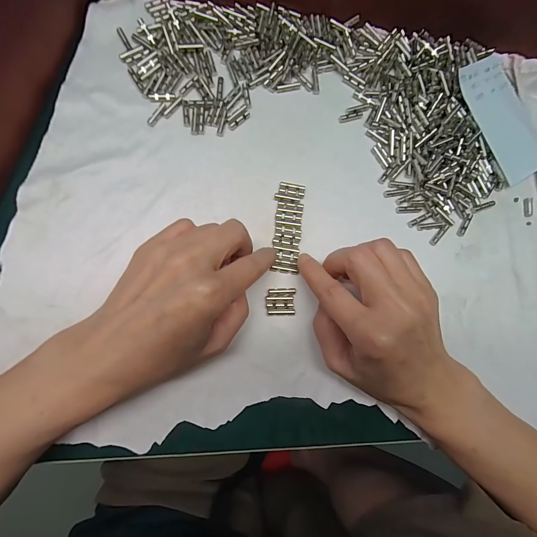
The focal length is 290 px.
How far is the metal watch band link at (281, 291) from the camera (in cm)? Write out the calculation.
Endpoints: (267, 292), (296, 291)
True size ≈ 2.1 cm
Size in pixels = √((296 - 267)² + (292 - 291)²) = 29 px
Distance from the camera = focal length · true size / size in pixels = 290 · 2.1 / 29 = 21.0 cm
